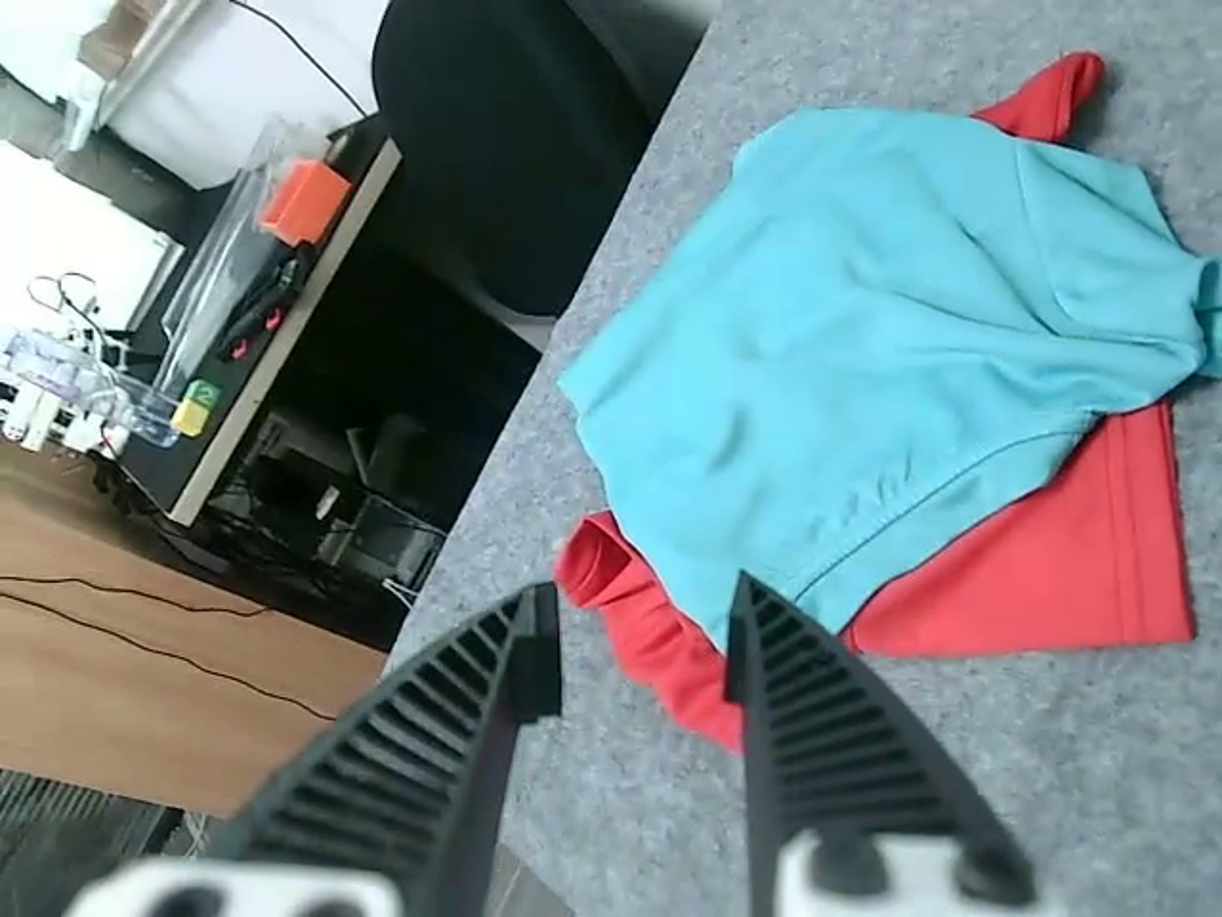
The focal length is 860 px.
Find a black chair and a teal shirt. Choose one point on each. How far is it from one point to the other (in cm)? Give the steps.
Black chair: pixel (499, 134), depth ~ 79.0 cm
Teal shirt: pixel (898, 344), depth ~ 34.9 cm
Difference across the image ~ 33.2 cm
Depth difference = 79.0 - 34.9 = 44.1 cm
Straight-line distance = sqrt(difference across the image**2 + depth difference**2) = sqrt(33.2**2 + 44.1**2) = 55.2 cm
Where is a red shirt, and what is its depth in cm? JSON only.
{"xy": [1032, 575], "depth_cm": 29.0}
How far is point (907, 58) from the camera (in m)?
0.467
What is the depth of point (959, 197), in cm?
35.8
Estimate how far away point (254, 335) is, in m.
1.038
